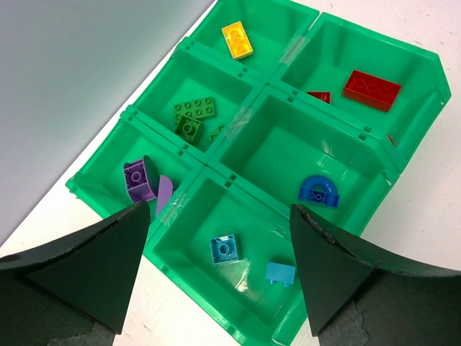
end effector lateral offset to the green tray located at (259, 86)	Right: 39 mm.
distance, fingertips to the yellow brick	366 mm.
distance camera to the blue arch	342 mm.
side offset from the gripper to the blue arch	Right: 112 mm.
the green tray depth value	336 mm.
